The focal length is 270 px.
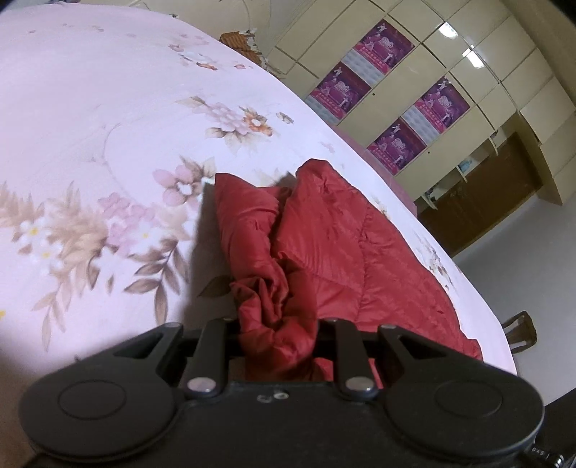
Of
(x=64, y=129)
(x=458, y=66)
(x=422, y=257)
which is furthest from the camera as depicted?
(x=458, y=66)

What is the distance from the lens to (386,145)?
91.66 inches

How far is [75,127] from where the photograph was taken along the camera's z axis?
0.576 feet

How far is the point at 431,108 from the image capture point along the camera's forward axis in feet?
6.461

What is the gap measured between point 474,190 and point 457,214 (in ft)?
1.276

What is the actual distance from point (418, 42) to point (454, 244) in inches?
98.65

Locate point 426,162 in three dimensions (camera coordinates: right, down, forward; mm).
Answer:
(1397, -802, 2272)

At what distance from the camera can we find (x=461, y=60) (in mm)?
1583

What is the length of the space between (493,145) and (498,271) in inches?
56.31

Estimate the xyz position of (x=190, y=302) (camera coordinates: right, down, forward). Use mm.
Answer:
(-59, 37, 163)

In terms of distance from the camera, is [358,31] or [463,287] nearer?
[463,287]

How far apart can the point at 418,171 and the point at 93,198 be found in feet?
8.941

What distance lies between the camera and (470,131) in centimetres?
192.9

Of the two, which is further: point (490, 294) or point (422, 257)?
point (490, 294)

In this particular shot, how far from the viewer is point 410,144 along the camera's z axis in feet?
7.341

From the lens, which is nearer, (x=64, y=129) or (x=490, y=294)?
(x=64, y=129)

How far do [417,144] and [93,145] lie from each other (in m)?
2.633

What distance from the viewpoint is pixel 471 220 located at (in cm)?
279.7

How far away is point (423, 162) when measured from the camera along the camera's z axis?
2278 millimetres

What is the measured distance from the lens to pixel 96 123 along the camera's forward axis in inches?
7.66

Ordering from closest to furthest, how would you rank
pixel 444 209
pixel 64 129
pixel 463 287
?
1. pixel 64 129
2. pixel 463 287
3. pixel 444 209

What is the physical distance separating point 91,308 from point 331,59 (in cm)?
263.8

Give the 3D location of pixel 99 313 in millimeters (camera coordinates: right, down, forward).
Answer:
(-102, 38, 121)
